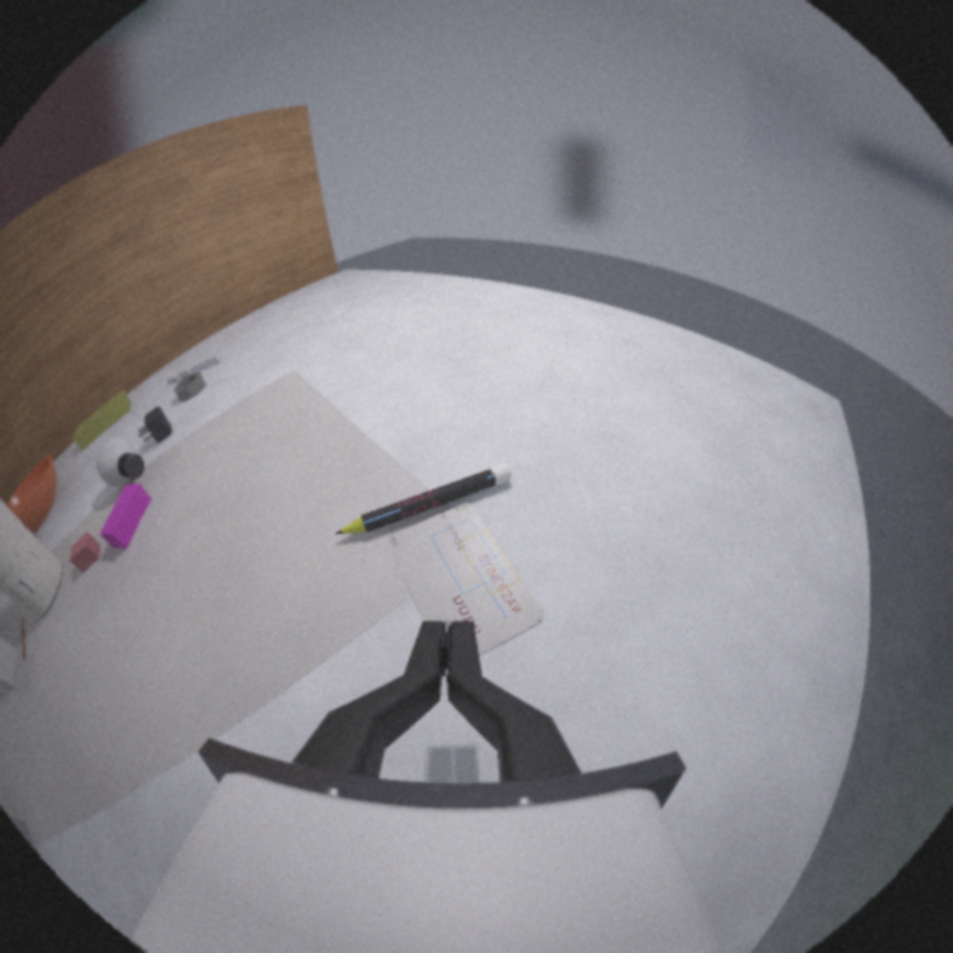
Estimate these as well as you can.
### Looking through the gripper camera, what's the vertical distance between the gripper's aim line and the point at <285, 416> in cm? Round it. Write numbers in words.
up nine centimetres

### Looking through the gripper camera, what's the vertical distance between the gripper's aim line and the plug seen at <155, 426> in cm? Round it. Write numbers in words.
up nine centimetres

### Looking through the gripper camera, what's the vertical distance between the gripper's aim line and the bulb seen at <118, 462> in cm? Round it. Write numbers in words.
up five centimetres

### Looking through the gripper camera, what's the vertical distance between the gripper's aim line and the marker seen at <429, 499> in cm? Round it. Write numbers in words.
up three centimetres

### I'm trying to aim at the point at <252, 640> — tell me the sideways and up/down shift. (Unit: cm) Round it. Write numbers in words.
left eleven centimetres, down four centimetres

### Let me know the depth of the plug seen at <155, 426>. (Unit: cm) Round it. Write numbers in words.
twenty-nine centimetres

### Lateral offset direction of the marker seen at <429, 499> relative to the TCP: left or right?
left

### How far must I translate sideways so my jaws align with the bulb seen at <118, 462> in cm? Round it. Write numbers in words.
left thirty-five centimetres

